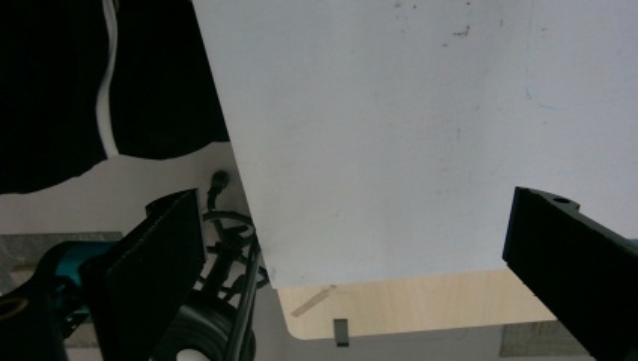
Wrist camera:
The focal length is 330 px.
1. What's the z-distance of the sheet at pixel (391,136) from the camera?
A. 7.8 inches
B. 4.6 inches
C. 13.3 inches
C. 13.3 inches
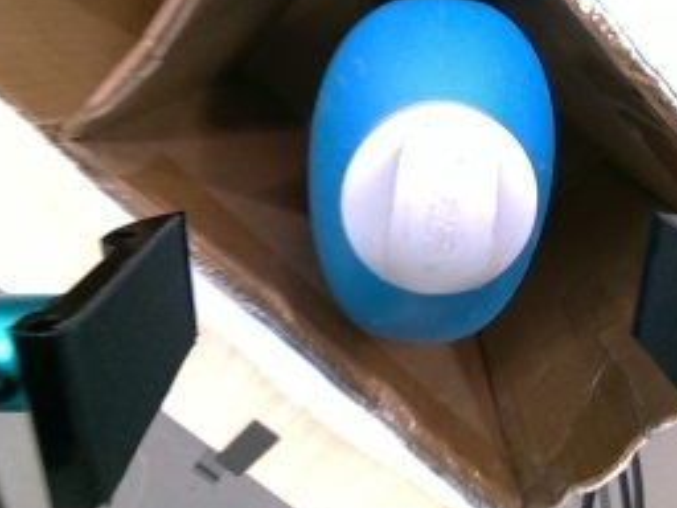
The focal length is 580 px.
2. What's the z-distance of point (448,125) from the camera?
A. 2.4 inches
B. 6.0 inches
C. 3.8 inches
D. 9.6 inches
C. 3.8 inches
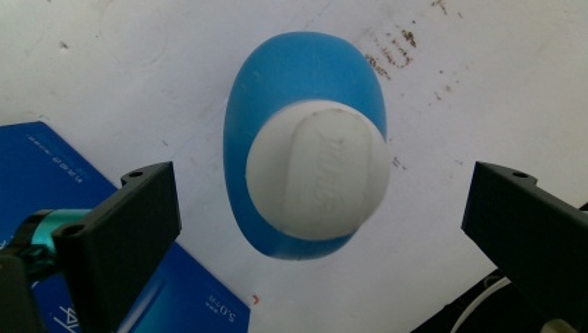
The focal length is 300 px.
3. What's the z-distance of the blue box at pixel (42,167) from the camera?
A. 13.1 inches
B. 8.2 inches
B. 8.2 inches
